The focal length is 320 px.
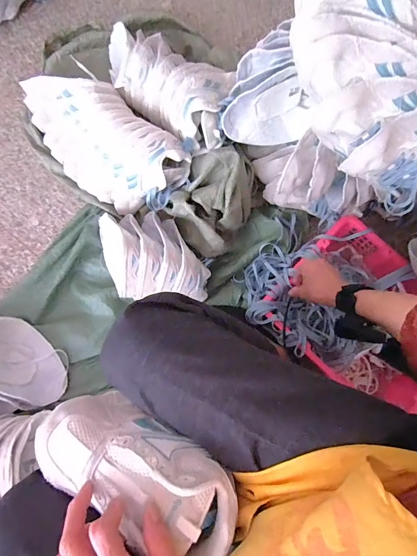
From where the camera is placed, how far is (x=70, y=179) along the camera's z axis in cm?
81.0

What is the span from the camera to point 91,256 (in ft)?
2.577

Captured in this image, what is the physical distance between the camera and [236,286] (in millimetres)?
762

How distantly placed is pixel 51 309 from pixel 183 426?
1.830 feet

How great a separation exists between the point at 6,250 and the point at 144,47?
589mm

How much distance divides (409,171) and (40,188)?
2.730 ft

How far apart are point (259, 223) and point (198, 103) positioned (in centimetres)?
29.5

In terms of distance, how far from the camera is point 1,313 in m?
0.765

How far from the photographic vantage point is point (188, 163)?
72.1cm

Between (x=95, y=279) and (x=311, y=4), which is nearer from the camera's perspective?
(x=311, y=4)

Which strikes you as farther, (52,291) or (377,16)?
(52,291)

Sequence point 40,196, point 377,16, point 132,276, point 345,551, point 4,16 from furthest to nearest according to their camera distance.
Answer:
point 4,16 → point 40,196 → point 132,276 → point 377,16 → point 345,551

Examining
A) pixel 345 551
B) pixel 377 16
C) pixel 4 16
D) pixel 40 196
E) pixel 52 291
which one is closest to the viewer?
pixel 345 551

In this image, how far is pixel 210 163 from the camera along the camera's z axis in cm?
67.0

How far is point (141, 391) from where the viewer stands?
0.332 m

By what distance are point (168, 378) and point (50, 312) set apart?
547 mm

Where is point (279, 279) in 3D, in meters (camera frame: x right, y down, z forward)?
(0.150, 0.002, 0.676)

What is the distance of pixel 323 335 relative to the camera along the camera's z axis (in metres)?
0.670

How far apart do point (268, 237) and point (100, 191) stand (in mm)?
425

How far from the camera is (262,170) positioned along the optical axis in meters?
0.758

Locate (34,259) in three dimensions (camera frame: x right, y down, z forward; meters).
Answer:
(-0.438, -0.047, 0.811)

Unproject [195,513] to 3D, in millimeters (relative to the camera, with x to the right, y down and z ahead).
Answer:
(-12, 222, 304)

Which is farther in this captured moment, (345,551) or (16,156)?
(16,156)
